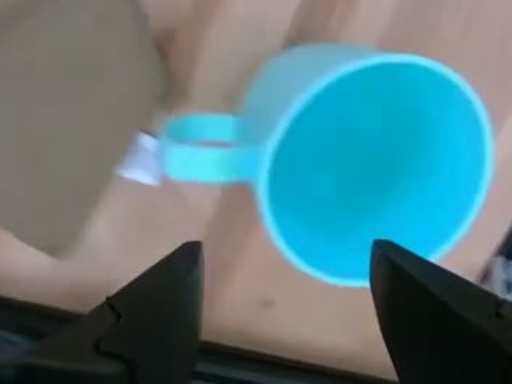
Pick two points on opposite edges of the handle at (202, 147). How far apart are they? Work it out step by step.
Real size ≈ 2.8 cm
Edges: (162, 147), (243, 147)
Size in the image = 243 - 162 = 81 px
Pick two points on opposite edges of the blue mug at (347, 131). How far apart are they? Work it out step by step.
Real size ≈ 7.4 cm
Edges: (273, 239), (402, 53)
Size in the image = √((402 - 273)² + (239 - 53)²) = 226 px
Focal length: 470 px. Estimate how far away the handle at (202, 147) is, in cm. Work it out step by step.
Depth = focal length × real size / size in the image = 470 × 2.8 / 81 = 16.2 cm
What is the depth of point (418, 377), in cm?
8.3
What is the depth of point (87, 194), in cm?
23.1
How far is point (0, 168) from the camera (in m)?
0.217
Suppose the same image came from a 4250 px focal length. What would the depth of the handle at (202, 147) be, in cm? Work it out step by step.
Depth = focal length × real size / size in the image = 4250 × 2.8 / 81 = 146.9 cm
